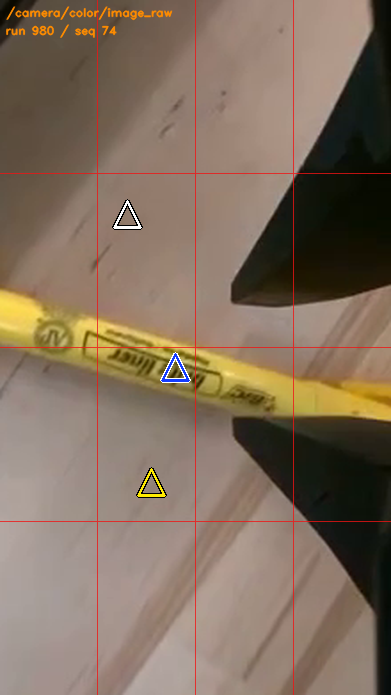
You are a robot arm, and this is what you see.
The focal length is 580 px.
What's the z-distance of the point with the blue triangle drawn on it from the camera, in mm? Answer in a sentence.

From the viewpoint of this photo, the point with the blue triangle drawn on it is 112 mm away.

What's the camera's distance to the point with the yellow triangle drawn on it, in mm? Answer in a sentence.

From the viewpoint of this photo, the point with the yellow triangle drawn on it is 119 mm away.

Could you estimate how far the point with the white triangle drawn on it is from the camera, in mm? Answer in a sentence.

The point with the white triangle drawn on it lies at roughly 114 mm from the camera.

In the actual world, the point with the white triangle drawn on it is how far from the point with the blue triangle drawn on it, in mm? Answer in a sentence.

In the real scene, the point with the white triangle drawn on it and the point with the blue triangle drawn on it are separated by 31 mm, point to point.

